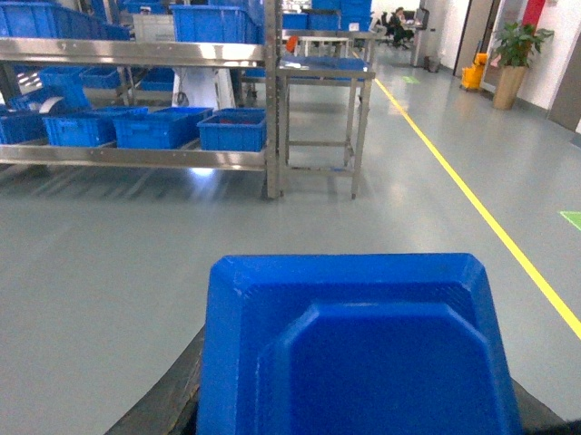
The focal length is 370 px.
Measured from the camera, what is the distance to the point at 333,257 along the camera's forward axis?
66 millimetres

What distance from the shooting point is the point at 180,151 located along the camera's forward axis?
204.8 cm

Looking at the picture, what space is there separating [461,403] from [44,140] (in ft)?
8.903

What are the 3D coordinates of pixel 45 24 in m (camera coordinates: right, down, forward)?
(-1.207, -0.969, 1.743)

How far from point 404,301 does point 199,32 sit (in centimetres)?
199.5

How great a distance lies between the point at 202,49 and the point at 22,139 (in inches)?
49.44

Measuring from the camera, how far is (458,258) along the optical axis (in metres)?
0.067

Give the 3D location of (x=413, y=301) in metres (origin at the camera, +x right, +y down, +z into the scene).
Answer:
(0.019, 0.013, 0.063)

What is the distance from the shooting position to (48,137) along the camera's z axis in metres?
2.260

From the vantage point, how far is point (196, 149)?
7.011 ft

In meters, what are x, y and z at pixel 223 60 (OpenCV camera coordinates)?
(-0.367, -0.816, 1.782)

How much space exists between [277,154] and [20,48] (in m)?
1.431

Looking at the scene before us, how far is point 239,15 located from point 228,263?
1.945 m

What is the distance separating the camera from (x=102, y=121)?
6.934 ft

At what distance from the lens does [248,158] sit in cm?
206.5

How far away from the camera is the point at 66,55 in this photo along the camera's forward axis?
5.872ft

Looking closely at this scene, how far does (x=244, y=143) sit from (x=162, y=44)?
0.619 m

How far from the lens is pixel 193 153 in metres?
2.053
